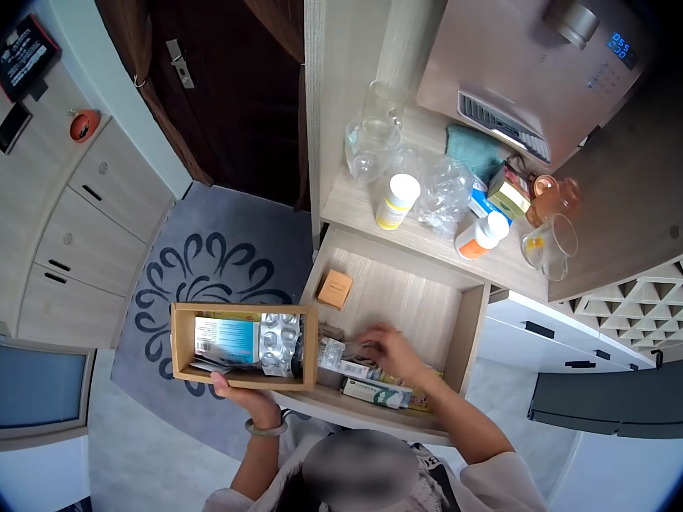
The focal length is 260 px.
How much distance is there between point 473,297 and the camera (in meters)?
0.507

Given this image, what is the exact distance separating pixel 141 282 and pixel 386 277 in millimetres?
1574

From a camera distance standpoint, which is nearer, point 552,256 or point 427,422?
point 427,422

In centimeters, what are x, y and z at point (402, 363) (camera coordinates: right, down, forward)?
(10.1, 17.5, 40.0)

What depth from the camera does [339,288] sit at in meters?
0.489

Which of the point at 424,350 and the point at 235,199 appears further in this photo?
the point at 235,199

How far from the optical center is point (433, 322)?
1.769ft

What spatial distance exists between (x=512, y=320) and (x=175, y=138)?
5.392 feet

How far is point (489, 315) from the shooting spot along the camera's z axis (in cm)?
53.9

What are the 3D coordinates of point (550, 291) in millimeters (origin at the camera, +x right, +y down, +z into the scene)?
(454, 70, 431)

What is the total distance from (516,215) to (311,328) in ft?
1.368

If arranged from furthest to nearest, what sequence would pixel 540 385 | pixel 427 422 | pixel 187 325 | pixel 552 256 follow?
pixel 540 385
pixel 552 256
pixel 427 422
pixel 187 325

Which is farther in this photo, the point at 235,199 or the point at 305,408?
the point at 235,199

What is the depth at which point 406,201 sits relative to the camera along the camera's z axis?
35.6 centimetres

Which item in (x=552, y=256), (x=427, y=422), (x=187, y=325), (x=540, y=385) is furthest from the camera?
(x=540, y=385)

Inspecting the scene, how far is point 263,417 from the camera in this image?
1.022 ft

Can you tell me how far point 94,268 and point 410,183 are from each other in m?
1.568

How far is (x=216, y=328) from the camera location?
357 millimetres

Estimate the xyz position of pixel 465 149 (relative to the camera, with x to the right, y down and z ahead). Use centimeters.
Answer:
(27.7, -24.0, 50.9)

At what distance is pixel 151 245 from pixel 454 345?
1.765 meters

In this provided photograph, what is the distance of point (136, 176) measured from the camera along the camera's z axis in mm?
1070

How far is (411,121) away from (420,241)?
0.300m

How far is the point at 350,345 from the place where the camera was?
483 millimetres
